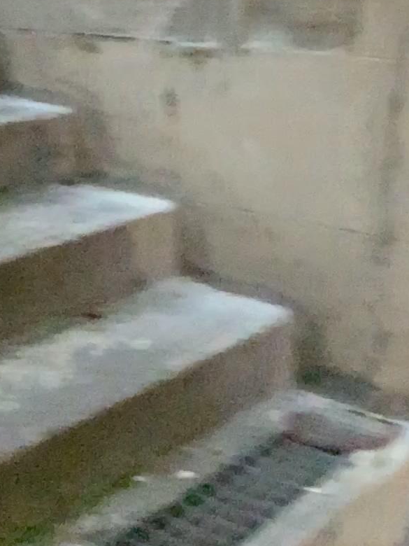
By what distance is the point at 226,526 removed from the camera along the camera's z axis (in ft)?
5.50

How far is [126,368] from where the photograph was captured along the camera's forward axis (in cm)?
185

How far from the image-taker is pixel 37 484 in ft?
5.66

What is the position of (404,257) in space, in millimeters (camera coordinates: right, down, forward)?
(357, -27, 2005)

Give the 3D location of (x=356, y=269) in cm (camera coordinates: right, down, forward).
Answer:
(28, -1, 207)

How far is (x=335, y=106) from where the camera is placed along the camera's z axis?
2.03 m

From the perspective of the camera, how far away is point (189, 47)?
2.22m

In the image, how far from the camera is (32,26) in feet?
8.07

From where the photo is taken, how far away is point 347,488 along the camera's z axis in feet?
6.06

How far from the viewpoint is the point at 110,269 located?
6.91 feet

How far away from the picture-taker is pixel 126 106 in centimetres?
235

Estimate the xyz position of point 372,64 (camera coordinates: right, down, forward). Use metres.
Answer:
(0.30, -0.37, 1.96)
